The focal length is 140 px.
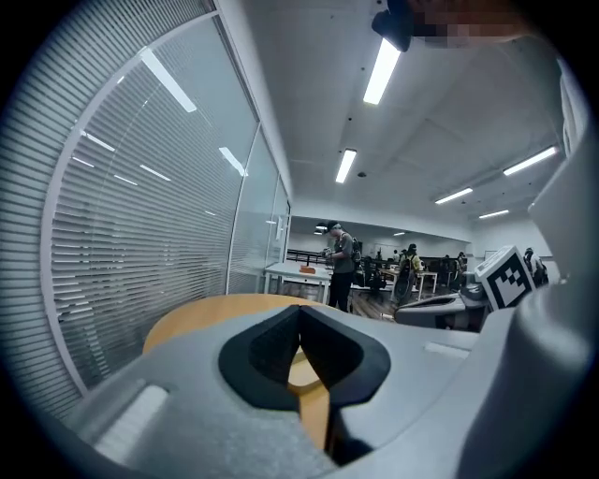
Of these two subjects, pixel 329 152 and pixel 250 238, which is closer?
pixel 250 238

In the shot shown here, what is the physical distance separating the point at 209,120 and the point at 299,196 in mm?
4085

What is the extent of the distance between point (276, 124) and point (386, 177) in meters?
3.870

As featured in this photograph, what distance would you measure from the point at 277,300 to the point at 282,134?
2597 mm

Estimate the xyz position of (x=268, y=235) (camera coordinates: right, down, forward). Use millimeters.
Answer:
(-510, -42, 2257)

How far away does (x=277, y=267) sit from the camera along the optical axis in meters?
2.550

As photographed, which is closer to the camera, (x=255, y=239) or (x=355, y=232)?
(x=255, y=239)

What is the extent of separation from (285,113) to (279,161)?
0.955m

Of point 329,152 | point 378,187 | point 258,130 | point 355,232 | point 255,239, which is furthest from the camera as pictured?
point 355,232

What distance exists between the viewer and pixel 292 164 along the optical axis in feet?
12.046

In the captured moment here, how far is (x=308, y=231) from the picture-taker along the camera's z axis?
5558 mm

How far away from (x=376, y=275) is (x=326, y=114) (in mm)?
4046

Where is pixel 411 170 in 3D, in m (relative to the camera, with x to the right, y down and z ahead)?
(3.414, -2.058, 3.414)

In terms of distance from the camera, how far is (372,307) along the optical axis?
2.901 metres

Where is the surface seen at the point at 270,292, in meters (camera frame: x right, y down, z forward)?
(-0.590, 1.091, 2.684)

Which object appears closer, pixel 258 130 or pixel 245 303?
pixel 245 303

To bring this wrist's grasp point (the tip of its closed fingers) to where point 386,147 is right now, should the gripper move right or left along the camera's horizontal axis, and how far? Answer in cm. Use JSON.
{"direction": "right", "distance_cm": 214.8}

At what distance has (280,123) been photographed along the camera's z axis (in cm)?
193.5

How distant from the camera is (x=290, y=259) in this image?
5.444m

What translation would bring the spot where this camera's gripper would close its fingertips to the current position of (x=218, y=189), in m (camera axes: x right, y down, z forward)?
(-0.576, -0.394, 0.774)

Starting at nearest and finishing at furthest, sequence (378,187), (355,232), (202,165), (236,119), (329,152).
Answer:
(202,165)
(236,119)
(329,152)
(378,187)
(355,232)

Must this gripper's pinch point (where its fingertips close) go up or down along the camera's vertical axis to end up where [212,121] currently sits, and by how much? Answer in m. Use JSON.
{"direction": "up", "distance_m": 0.788}

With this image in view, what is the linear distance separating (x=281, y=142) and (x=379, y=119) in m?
2.046

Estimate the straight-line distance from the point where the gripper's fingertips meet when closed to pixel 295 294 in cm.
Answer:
371.7

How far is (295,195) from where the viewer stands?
4.618m

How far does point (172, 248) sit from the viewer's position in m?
0.567

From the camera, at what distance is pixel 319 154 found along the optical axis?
11.529 ft
